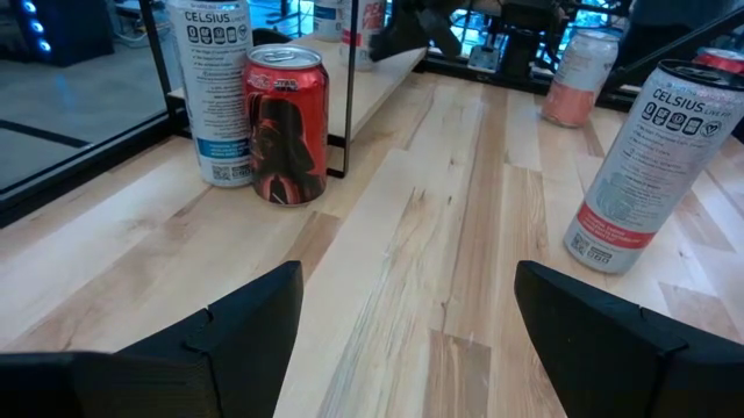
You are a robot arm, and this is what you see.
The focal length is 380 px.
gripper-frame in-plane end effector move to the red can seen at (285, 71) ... 2.9 inches to the left, then 2.3 inches up
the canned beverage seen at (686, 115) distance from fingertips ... 9.4 inches
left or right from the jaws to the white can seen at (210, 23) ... left
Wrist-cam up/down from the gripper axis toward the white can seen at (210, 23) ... up
